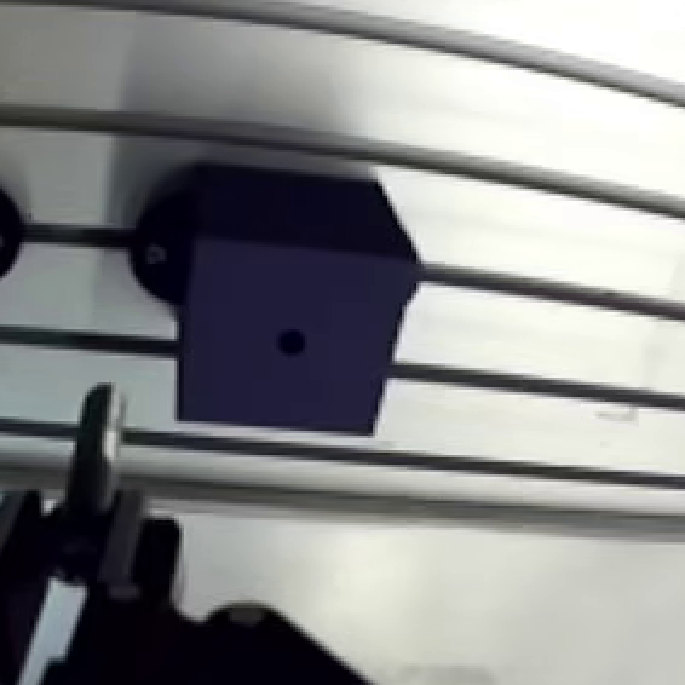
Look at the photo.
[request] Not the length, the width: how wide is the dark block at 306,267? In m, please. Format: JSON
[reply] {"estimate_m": 0.074}
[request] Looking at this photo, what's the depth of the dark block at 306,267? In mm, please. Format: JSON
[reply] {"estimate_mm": 304}
